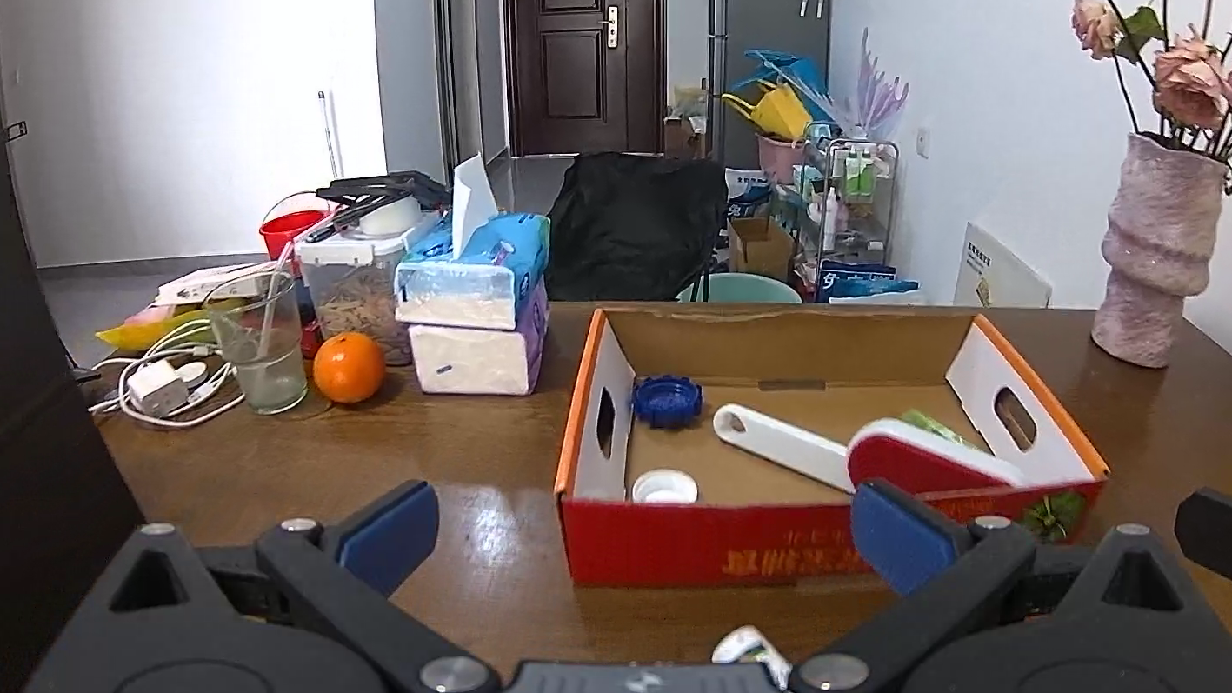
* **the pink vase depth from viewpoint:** 50.3cm
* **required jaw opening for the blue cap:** 5.5cm
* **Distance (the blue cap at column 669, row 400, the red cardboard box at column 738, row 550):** 17.9cm
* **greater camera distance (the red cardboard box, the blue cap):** the blue cap
